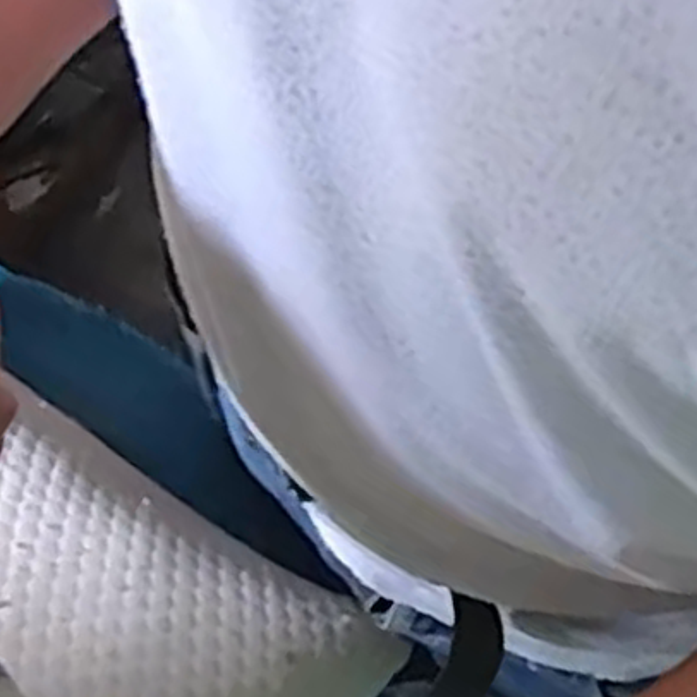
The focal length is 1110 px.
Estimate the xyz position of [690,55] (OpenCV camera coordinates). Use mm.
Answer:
(50, -42, 166)

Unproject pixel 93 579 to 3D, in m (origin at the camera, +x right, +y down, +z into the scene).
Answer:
(-0.135, 0.123, 0.583)

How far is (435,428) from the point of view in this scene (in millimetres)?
291

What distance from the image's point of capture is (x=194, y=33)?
0.866ft

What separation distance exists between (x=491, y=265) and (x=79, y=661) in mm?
407

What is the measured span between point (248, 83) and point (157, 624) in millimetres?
386

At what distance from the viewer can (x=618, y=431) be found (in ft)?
0.822

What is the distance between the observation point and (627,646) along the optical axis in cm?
41.7

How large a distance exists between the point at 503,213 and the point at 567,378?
0.048 meters

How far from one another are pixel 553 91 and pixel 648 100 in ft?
0.055

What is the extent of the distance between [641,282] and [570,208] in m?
0.018

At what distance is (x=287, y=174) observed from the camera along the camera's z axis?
26.2 cm

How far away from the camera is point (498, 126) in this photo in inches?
7.72

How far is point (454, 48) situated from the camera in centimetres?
19.7

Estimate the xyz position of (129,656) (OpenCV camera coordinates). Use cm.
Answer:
(-11.2, 15.8, 55.9)

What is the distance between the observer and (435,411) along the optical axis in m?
0.284

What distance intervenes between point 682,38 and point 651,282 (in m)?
0.044

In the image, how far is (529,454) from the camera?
0.275 metres
